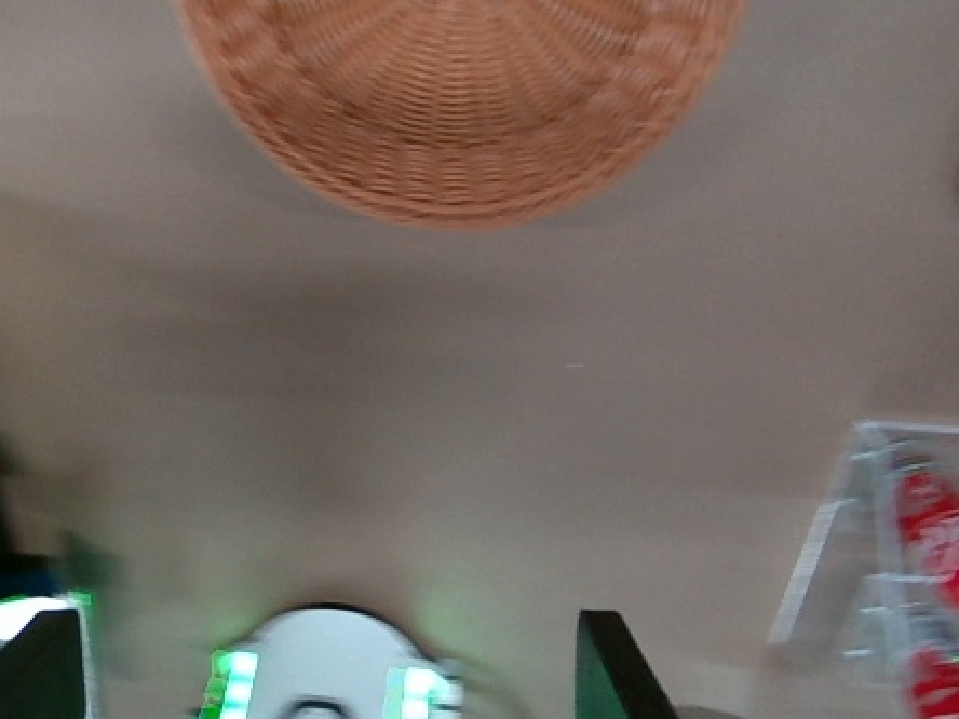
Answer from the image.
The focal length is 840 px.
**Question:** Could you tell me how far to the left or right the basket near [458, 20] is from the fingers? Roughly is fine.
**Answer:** 5 centimeters right

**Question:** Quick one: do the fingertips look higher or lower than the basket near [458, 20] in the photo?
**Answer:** Lower

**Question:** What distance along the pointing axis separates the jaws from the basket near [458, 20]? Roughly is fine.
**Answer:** About 34 centimeters

